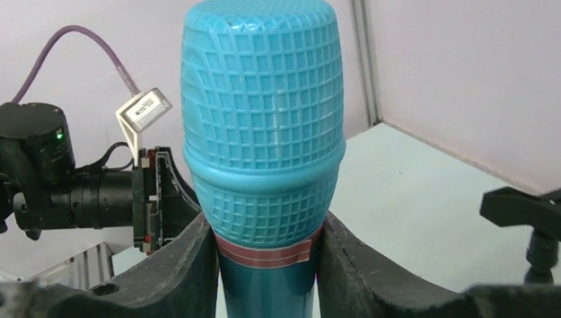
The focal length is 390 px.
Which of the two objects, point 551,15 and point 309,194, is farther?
point 551,15

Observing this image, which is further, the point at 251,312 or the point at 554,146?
the point at 554,146

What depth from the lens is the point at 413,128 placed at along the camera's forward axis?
3.015 ft

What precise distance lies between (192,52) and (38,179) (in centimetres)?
30.9

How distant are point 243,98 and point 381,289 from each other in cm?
4.8

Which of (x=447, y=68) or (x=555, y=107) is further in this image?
(x=447, y=68)

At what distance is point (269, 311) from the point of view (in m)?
0.121

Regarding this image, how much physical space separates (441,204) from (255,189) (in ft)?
2.209

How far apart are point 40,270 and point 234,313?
0.871 meters

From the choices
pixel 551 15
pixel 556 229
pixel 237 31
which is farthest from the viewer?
pixel 551 15

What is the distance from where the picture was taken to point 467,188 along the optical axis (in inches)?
28.06

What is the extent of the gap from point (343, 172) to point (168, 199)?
1.834 ft

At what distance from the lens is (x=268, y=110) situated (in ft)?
0.280

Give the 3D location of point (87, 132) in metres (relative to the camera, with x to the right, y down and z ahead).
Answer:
(-0.376, -0.051, 0.741)

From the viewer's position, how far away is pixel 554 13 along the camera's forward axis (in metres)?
0.541

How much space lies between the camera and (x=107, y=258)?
31.28 inches

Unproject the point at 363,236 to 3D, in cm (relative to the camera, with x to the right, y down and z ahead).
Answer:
(14.3, 13.5, 67.3)

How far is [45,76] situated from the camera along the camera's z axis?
2.210ft

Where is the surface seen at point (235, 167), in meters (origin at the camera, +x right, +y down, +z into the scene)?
(-0.011, 0.002, 0.092)

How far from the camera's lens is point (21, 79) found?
65.8cm

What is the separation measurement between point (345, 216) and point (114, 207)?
465 millimetres

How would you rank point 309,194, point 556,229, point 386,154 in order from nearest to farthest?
point 309,194, point 556,229, point 386,154

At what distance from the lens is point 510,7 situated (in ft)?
1.945
